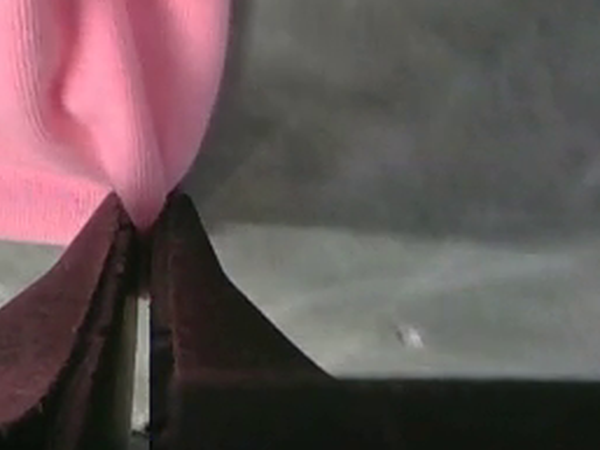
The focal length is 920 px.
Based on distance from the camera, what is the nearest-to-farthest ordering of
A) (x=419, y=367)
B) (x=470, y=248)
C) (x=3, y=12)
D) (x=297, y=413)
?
1. (x=297, y=413)
2. (x=3, y=12)
3. (x=470, y=248)
4. (x=419, y=367)

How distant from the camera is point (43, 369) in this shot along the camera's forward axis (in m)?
0.079

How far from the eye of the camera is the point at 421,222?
5.70 inches

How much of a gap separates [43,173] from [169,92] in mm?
32

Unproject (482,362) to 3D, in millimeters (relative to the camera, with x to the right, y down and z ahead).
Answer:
(32, 24, 175)

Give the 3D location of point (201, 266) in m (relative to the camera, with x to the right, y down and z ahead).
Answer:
(-0.012, 0.005, 0.110)

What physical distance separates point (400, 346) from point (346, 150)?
2.14 inches

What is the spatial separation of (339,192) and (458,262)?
23mm

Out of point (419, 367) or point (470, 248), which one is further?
point (419, 367)

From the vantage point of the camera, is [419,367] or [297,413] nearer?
[297,413]

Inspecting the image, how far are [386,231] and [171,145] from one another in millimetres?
39

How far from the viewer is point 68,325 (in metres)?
0.090

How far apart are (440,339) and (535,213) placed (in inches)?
1.61

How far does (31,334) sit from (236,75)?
0.052 meters

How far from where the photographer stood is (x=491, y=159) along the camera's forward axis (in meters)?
0.130

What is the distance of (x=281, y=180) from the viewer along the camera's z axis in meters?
0.142

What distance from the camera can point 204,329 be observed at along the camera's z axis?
0.297ft

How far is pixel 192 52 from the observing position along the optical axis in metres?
0.112

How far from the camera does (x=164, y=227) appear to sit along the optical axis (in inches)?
4.95

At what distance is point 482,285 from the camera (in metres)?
0.156

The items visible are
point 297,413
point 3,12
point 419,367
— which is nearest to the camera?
point 297,413

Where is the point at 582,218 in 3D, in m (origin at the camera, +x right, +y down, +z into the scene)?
(0.040, -0.001, 0.137)
